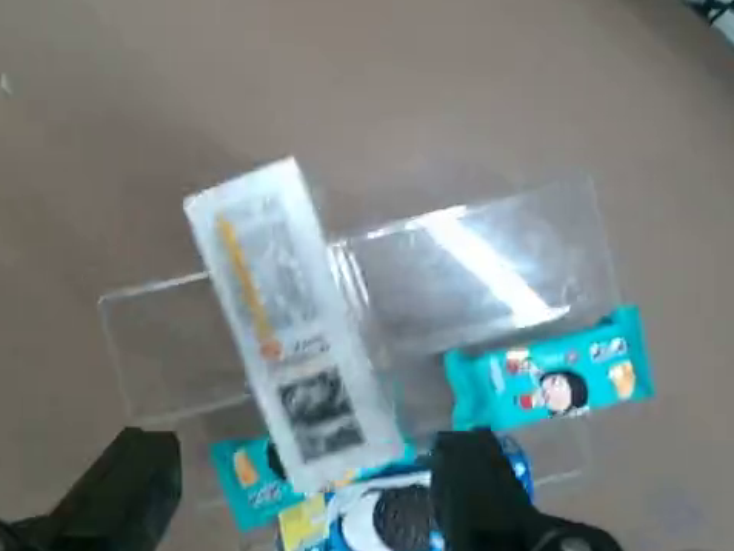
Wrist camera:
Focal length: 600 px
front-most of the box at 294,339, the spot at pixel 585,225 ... The box at 294,339.
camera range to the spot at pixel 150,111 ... 18.5 inches.
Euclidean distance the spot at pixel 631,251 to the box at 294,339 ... 15.4 inches.
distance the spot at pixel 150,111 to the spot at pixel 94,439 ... 10.9 inches.
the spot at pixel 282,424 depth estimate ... 7.1 inches.
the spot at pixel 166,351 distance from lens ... 13.4 inches.
